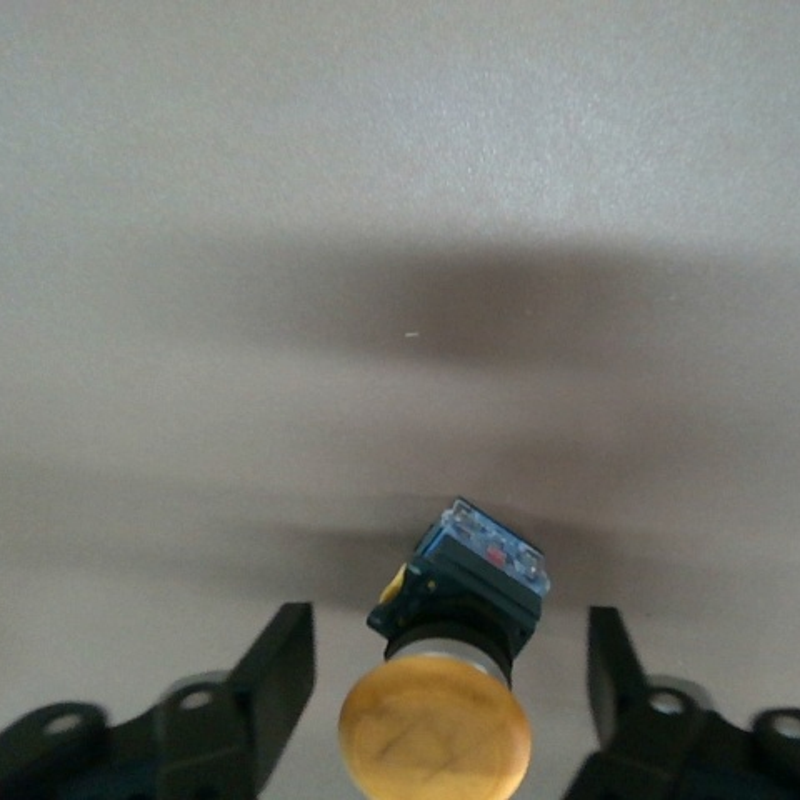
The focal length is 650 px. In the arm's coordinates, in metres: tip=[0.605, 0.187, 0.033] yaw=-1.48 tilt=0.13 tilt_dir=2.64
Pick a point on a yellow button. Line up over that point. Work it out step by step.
Yellow button: at (435, 727)
Going straight down, the gripper lands at: (455, 637)
Error right in the image ≈ 0.002 m
Error up in the image ≈ 0.006 m, after correcting for the viewing angle (in raw pixels, the point is below the landing spot)
Image right, in the arm's axes = (cos(yaw), sin(yaw)) = (cos(-1.48), sin(-1.48)) = (0.091, -0.996)
Image up, in the arm's axes = (-sin(yaw), cos(yaw)) = (0.996, 0.091)
Move = error right × image right + error up × image up = 0.002 × (0.091, -0.996) + 0.006 × (0.996, 0.091) = (0.006, -0.001) m
Target = tip + move = (0.605, 0.187) + (0.006, -0.001) = (0.611, 0.186) m
Length of the move = √(0.006² + (-0.001)²) = 0.006 m
Already lined up (within 0.02 m)? 0.006 < 0.02, so yes
